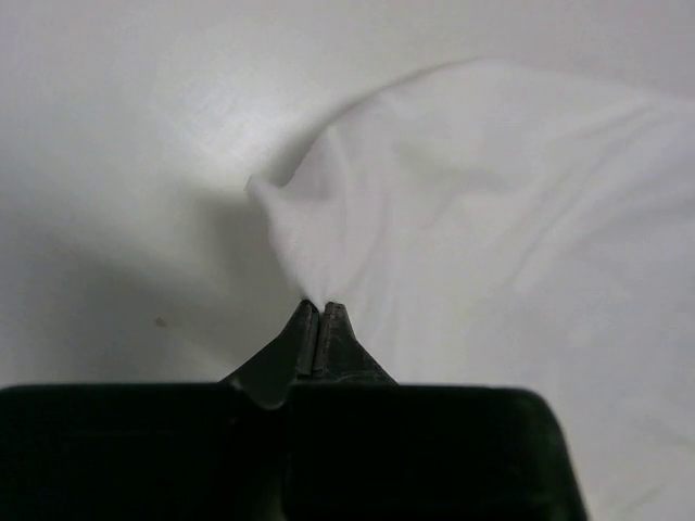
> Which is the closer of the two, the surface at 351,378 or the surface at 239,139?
The surface at 351,378 sits closer.
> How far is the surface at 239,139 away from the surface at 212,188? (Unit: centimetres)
About 2.8cm apart.
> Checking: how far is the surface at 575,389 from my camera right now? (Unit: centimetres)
I'd estimate 31.3cm.
